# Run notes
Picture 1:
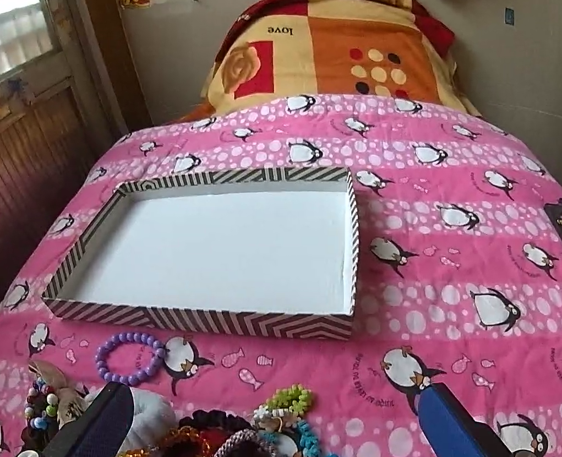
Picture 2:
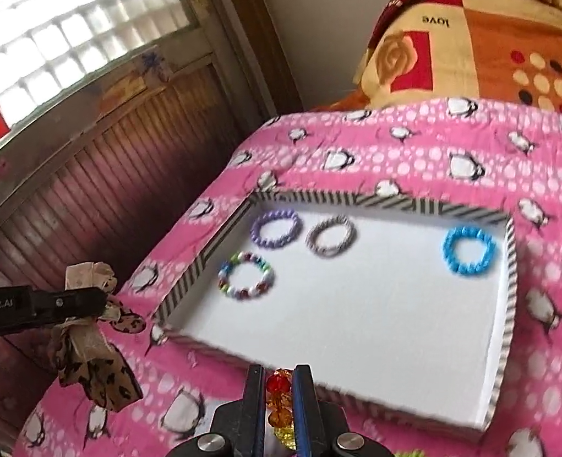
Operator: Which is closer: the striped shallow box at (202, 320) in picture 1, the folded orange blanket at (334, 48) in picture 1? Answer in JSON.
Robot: {"estimate": "striped shallow box"}
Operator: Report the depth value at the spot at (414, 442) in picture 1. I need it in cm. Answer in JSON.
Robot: {"estimate_cm": 19.2}
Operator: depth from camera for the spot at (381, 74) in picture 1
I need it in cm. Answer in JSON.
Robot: {"estimate_cm": 61.7}
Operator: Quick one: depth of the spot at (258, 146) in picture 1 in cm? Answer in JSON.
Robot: {"estimate_cm": 54.0}
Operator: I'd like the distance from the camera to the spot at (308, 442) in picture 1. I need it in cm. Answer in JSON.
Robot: {"estimate_cm": 19.7}
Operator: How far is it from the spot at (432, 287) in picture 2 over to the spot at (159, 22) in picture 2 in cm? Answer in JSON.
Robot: {"estimate_cm": 70.8}
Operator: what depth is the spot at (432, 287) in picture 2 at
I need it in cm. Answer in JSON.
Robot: {"estimate_cm": 29.7}
